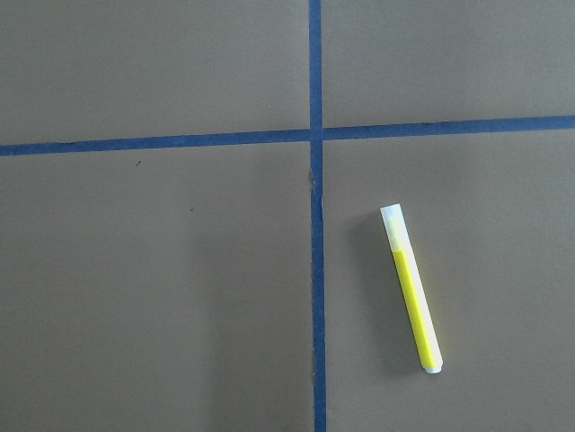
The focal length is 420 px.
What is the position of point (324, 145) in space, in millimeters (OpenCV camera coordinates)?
(30, -57, 344)

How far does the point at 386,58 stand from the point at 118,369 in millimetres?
353

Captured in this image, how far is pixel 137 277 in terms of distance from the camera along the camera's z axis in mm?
368

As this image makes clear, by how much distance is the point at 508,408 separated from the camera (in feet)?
1.045

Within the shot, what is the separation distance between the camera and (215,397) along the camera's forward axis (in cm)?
35.5

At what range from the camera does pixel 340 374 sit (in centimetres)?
33.9

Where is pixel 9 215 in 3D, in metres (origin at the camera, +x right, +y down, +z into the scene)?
(-0.262, 0.001, 0.389)

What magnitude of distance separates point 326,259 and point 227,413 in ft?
0.512

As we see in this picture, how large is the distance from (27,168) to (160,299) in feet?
0.582

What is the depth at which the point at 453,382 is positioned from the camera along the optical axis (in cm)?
32.5

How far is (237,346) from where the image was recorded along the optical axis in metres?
0.353

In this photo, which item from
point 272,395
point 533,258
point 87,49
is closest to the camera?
point 533,258

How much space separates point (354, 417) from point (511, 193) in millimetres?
216

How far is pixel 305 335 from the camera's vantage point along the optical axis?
1.129 feet

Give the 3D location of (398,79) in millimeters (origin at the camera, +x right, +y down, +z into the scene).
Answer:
(89, -109, 335)

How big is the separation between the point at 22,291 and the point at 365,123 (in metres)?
0.345

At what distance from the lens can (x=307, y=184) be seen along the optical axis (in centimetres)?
34.6

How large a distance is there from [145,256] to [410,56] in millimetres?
280

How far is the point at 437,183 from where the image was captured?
0.330 meters

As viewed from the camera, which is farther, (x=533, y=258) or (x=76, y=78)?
(x=76, y=78)

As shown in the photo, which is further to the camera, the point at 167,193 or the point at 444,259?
the point at 167,193

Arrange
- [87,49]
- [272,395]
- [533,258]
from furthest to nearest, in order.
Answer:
1. [87,49]
2. [272,395]
3. [533,258]

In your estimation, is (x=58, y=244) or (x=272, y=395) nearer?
(x=272, y=395)
